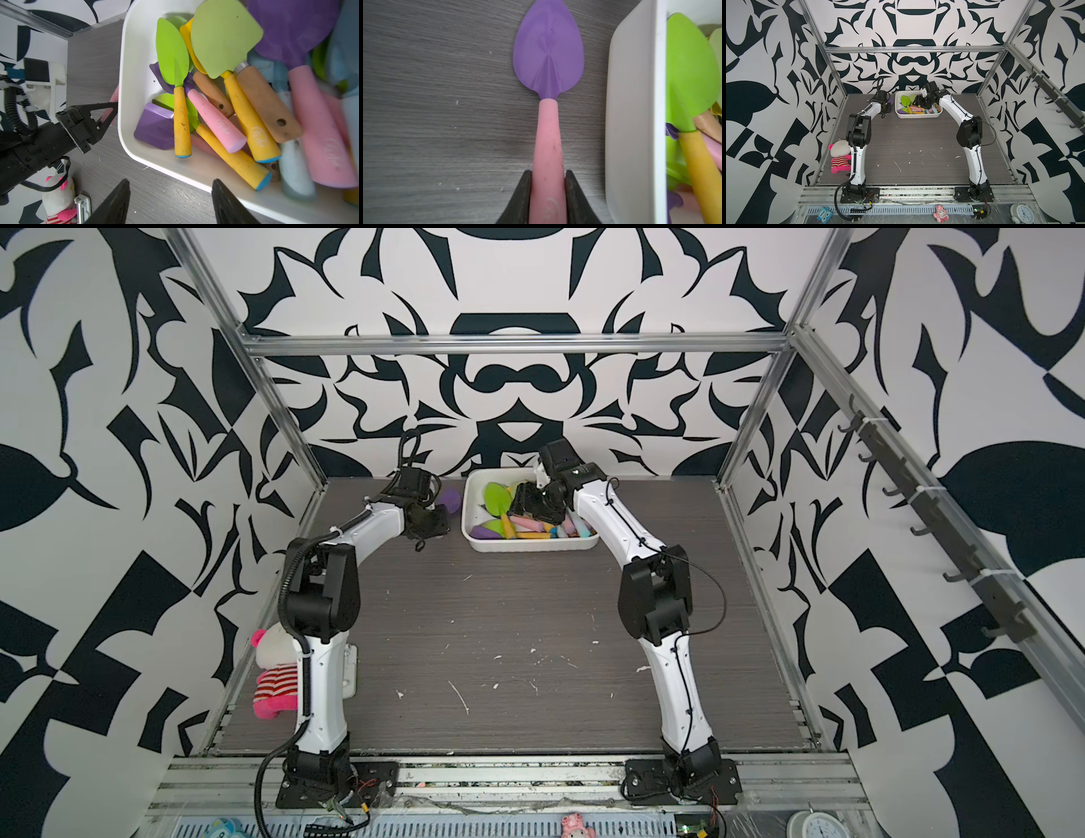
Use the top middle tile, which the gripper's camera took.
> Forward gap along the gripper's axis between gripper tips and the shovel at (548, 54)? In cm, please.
Approx. 6 cm.
